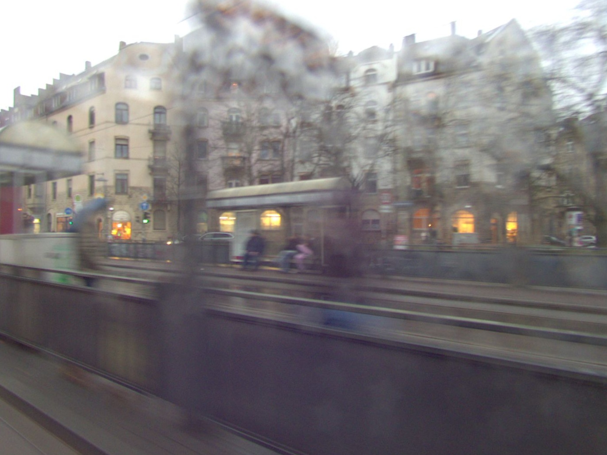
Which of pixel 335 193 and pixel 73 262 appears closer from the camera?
pixel 335 193

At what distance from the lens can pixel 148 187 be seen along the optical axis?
142 feet

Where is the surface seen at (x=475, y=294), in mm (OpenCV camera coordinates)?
(3588, 1365, 9619)

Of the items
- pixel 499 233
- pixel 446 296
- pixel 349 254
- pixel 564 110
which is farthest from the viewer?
pixel 499 233

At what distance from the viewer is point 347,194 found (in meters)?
2.69

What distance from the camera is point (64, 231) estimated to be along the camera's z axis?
5.38 m

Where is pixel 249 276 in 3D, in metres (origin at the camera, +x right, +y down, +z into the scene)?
(-1.70, 1.48, 13.80)

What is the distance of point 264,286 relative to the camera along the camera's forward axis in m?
12.4

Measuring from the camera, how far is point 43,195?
618 cm

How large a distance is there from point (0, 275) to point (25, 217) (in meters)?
1.30

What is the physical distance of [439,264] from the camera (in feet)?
38.8

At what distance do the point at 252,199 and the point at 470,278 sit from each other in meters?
6.71

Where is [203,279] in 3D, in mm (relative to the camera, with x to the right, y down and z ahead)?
(-3220, 1622, 14084)

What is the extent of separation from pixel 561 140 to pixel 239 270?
16.6 metres

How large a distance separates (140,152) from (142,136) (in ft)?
5.05

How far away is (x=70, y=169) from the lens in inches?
255

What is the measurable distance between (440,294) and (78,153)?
7664 millimetres

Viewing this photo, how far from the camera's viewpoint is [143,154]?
1703 inches

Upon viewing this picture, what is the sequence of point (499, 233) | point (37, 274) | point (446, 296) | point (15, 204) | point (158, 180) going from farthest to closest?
point (158, 180) > point (499, 233) > point (446, 296) > point (15, 204) > point (37, 274)

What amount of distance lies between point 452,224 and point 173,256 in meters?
29.2

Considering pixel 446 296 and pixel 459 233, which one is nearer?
pixel 446 296

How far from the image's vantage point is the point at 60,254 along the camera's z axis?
472cm
